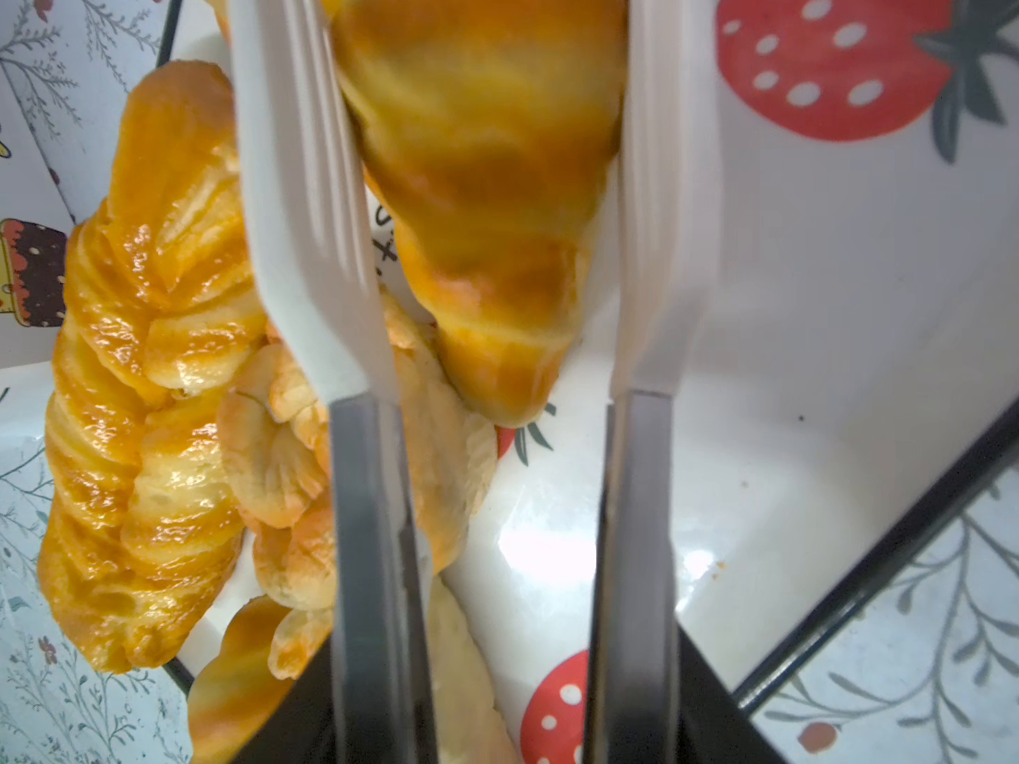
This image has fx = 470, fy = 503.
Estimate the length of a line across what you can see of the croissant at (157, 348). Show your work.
True span: about 22.6 cm
Edges: (121, 671), (190, 62)
Apparent span = sqrt((190 - 121)^2 + (671 - 62)^2) = 613 px
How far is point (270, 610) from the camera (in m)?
0.187
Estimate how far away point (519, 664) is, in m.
0.162
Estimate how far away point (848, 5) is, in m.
0.105
